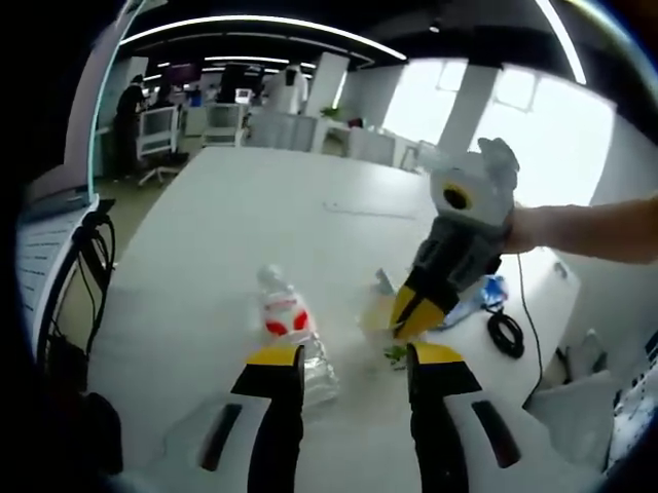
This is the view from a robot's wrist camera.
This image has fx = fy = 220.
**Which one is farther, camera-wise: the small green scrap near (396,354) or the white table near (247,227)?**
the white table

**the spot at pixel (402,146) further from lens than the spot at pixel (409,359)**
yes

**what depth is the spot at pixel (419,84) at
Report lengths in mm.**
about 2934mm

